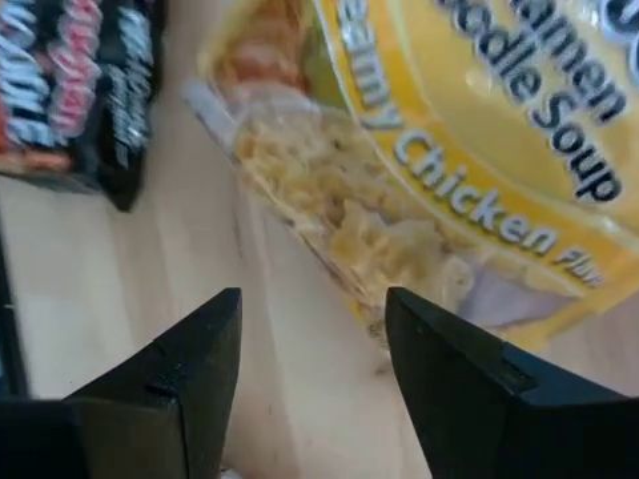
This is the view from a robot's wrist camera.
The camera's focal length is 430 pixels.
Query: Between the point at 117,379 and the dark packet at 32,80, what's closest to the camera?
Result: The point at 117,379 is in front.
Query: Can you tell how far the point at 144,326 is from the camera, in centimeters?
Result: I'd say 18.6 centimeters.
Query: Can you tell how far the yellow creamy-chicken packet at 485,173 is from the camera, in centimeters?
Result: The camera is 10.4 centimeters from the yellow creamy-chicken packet at 485,173.
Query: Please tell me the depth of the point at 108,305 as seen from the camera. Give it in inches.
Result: The depth is 7.6 inches.
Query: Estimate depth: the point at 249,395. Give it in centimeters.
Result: 17.4 centimeters from the camera.
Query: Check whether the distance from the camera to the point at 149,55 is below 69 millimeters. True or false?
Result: False
